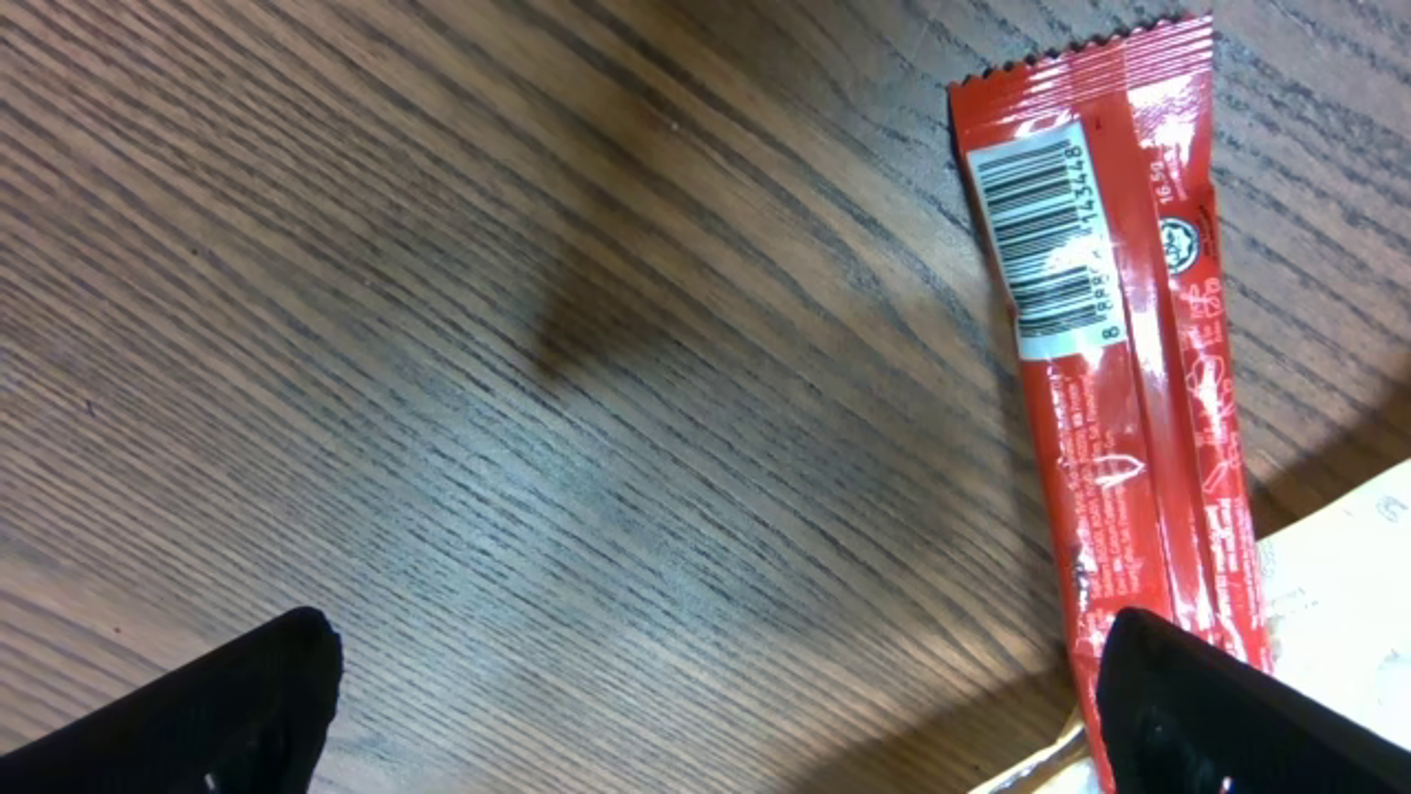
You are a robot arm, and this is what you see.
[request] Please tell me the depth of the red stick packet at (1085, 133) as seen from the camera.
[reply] 0.101 m
